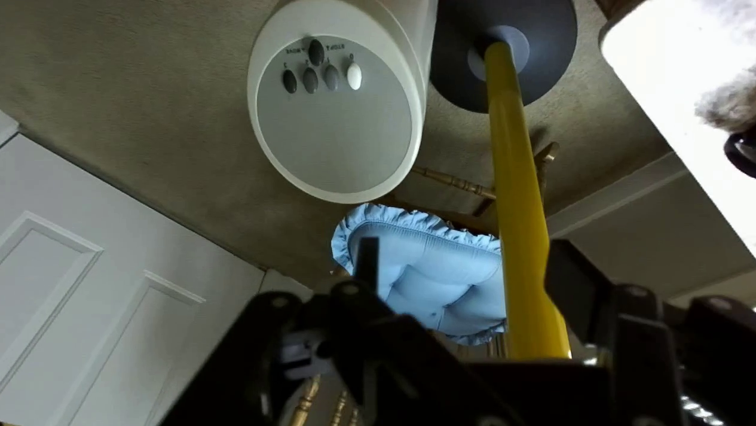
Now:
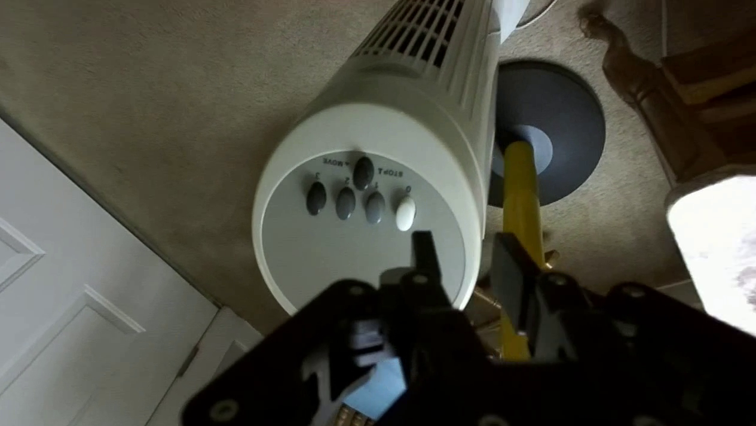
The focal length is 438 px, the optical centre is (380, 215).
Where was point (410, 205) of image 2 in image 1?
[356, 68]
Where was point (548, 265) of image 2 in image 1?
[549, 158]
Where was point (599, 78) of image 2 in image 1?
out of view
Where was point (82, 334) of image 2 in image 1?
[154, 312]
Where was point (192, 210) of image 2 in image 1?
[218, 185]
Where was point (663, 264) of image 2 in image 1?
hidden
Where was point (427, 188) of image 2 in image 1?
[365, 52]
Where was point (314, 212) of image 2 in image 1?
[291, 91]
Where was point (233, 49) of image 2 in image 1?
[215, 23]
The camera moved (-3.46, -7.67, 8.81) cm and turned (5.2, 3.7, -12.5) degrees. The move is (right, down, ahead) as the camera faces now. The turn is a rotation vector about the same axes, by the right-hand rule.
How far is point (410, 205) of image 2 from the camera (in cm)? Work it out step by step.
Match in image 1: (356, 68)
Lens distortion: small
Corrected for the turn = (356, 68) rotated by (-5.2, -3.7, 12.5) degrees = (356, 106)
Shift in y = 106 - 205 = -99 px
Pixels from centre = 106 - 215 = -109 px
Depth = (focal length · move down - pixels from centre · move ahead) / shift = (438 · (-7.67) - (-109) · 8.81) / (-99) = (-3359.46 - (-960.29)) / (-99) = -2399.17 / (-99) = 24.2 cm
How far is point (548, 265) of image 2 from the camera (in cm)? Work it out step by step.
Match in image 1: (549, 158)
Lens distortion: small
Corrected for the turn = (549, 158) rotated by (-5.2, -3.7, 12.5) degrees = (521, 232)
Shift in y = 232 - 265 = -33 px
Pixels from centre = 232 - 215 = 17 px
Depth = (focal length · move down - pixels from centre · move ahead) / shift = (438 · (-7.67) - 17 · 8.81) / (-33) = (-3359.46 - 149.77) / (-33) = -3509.23 / (-33) = 106.3 cm
